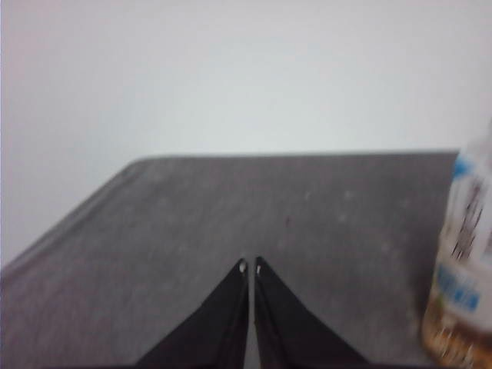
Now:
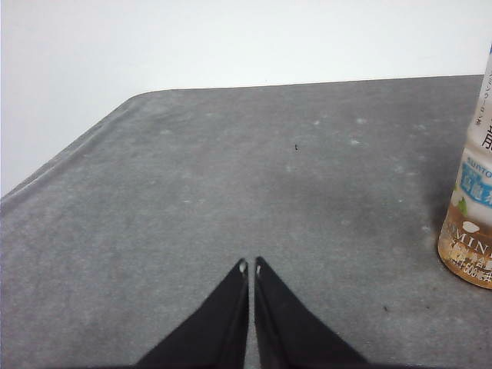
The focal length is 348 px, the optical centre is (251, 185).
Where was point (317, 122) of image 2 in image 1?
[307, 195]
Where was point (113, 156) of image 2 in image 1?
[112, 226]
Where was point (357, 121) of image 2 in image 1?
[345, 195]
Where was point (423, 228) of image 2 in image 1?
[407, 313]
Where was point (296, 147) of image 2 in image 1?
[287, 222]
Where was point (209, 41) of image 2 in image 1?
[208, 115]
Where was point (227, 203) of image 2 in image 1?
hidden
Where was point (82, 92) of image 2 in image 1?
[84, 156]
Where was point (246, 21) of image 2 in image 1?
[242, 98]
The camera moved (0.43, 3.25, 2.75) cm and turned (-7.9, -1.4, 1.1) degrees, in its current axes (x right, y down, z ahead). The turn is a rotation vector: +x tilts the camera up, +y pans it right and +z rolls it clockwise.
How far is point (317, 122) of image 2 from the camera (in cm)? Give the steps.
Match in image 1: (307, 195)
Lens distortion: small
Without the rotation = (307, 195) rotated by (7.9, 1.4, -1.1) degrees = (316, 146)
Disparity in y = 146 - 122 = 24 px
Pixels from centre = 146 - 185 = -39 px
Depth = (focal length * move down - pixels from centre * move ahead) / disparity = (348 * 3.25 - (-39) * 2.75) / 24 = (1131 - (-107.25)) / 24 = 1238.25 / 24 = 51.6 cm
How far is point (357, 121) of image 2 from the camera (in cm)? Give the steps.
Match in image 1: (345, 195)
Lens distortion: small
Without the rotation = (345, 195) rotated by (7.9, 1.4, -1.1) degrees = (355, 145)
Disparity in y = 145 - 121 = 24 px
Pixels from centre = 145 - 185 = -40 px
Depth = (focal length * move down - pixels from centre * move ahead) / disparity = (348 * 3.25 - (-40) * 2.75) / 24 = (1131 - (-110)) / 24 = 1241 / 24 = 51.7 cm
